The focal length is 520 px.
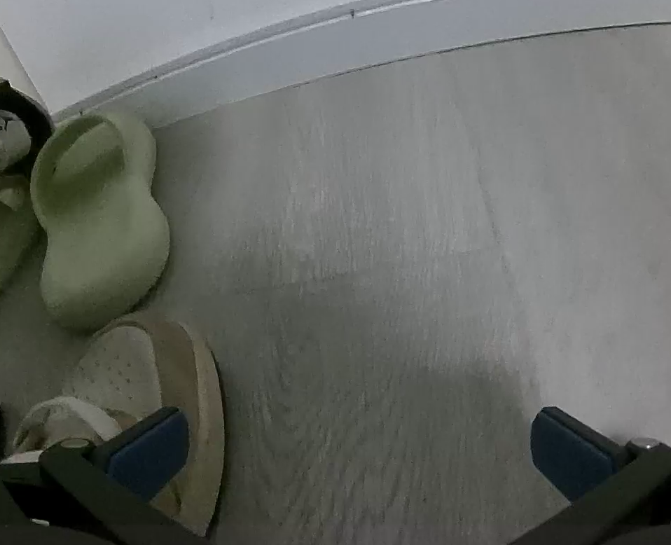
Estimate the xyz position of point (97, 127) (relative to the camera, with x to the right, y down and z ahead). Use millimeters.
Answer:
(-191, -115, 374)

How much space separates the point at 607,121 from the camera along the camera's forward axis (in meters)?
0.30

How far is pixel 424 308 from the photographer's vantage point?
24.6 centimetres

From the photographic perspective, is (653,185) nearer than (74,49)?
Yes

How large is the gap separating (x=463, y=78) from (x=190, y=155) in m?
0.23

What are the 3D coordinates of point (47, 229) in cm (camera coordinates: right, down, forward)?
(-21.1, -3.2, 34.0)

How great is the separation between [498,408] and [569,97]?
0.803 ft

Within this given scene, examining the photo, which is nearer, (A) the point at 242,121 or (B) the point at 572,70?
(B) the point at 572,70

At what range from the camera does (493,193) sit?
0.29 metres

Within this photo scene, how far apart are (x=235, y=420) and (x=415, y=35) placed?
357mm

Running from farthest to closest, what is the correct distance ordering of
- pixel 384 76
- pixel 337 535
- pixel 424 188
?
1. pixel 384 76
2. pixel 424 188
3. pixel 337 535

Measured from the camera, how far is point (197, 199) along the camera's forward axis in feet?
1.21

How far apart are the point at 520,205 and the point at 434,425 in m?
0.14

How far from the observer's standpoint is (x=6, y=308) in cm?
35.3

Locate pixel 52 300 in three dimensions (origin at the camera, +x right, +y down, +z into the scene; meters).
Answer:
(-0.185, 0.018, 0.304)

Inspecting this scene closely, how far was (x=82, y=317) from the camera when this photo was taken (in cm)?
30.1

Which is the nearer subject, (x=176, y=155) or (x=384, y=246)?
(x=384, y=246)

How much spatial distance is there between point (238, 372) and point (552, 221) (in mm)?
181

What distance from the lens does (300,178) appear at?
349 mm

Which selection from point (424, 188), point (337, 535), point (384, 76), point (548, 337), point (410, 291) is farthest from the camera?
point (384, 76)

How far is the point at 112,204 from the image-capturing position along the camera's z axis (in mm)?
327

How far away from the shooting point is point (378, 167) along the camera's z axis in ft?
1.09

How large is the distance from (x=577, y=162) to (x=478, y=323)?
0.432 ft
